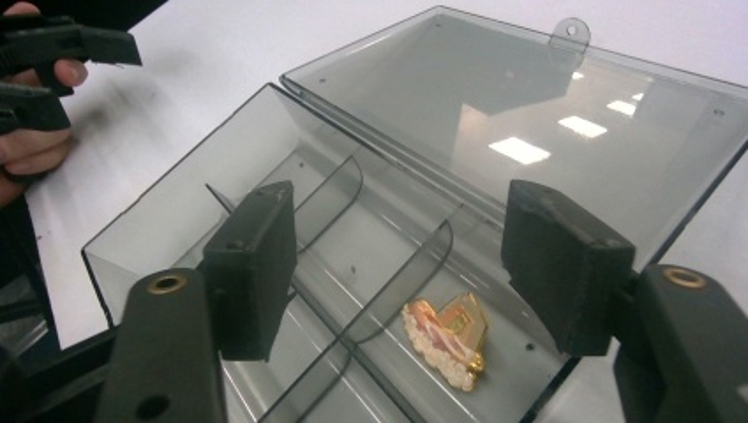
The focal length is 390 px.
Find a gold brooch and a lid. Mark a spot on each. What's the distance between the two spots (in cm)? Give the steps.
Gold brooch: pixel (445, 332), depth ~ 13.9 cm
Lid: pixel (487, 101), depth ~ 20.2 cm
Offset in the image plane ~ 10.8 cm
Depth offset = 20.2 - 13.9 = 6.3 cm
Straight-line distance = sqrt(offset in the image plane**2 + depth offset**2) = sqrt(10.8**2 + 6.3**2) = 12.5 cm
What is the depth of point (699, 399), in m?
0.045
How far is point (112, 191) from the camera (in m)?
0.270
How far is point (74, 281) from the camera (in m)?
0.234
